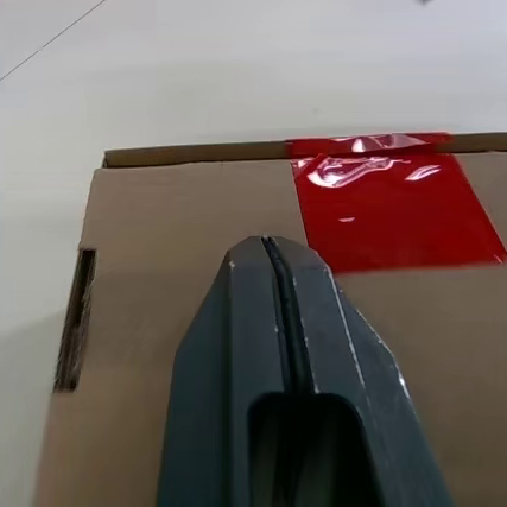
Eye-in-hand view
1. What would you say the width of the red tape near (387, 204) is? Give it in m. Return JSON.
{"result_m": 0.044}
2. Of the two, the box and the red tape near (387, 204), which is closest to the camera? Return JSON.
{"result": "box"}
